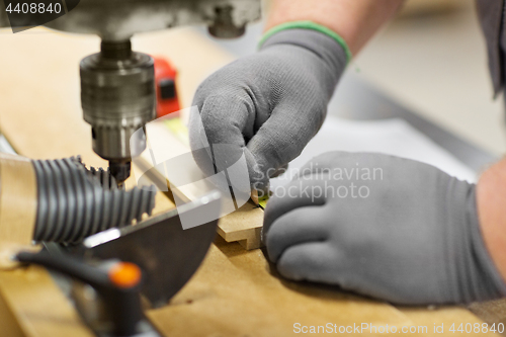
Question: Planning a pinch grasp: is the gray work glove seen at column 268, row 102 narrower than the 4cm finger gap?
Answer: no

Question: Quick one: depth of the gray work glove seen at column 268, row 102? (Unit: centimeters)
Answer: 66.4

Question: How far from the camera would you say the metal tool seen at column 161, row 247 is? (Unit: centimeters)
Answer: 55.7

